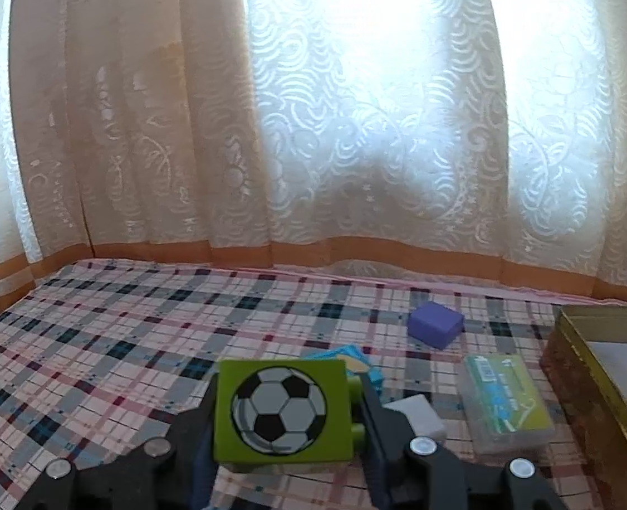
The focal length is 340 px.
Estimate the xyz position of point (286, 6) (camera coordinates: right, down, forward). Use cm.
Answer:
(-2.1, -25.5, 27.8)

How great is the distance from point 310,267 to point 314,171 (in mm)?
113

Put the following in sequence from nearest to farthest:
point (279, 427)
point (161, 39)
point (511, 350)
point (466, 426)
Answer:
1. point (279, 427)
2. point (466, 426)
3. point (511, 350)
4. point (161, 39)

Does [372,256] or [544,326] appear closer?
[544,326]

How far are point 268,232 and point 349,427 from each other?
0.326 metres

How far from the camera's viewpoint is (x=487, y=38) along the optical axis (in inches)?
9.71

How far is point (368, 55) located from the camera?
327mm

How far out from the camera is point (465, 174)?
31.9cm

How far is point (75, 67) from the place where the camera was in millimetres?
341

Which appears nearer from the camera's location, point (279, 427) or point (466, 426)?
point (279, 427)

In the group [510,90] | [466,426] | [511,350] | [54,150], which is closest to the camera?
[466,426]

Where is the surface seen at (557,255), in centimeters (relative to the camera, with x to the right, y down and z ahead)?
(28.7, -0.9, 32.6)

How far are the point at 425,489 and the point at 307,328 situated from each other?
0.238m

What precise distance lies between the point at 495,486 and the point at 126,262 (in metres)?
0.503

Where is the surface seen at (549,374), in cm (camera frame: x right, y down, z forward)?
(19.4, 8.8, 21.4)

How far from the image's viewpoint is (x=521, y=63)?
26.0 cm

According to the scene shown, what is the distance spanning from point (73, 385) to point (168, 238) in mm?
257

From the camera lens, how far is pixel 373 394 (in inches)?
3.72

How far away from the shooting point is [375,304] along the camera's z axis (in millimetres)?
333

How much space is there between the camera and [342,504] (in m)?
0.140

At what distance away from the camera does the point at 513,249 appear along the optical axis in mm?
347

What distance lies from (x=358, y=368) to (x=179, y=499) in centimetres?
15.5

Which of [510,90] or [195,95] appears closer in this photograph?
[510,90]
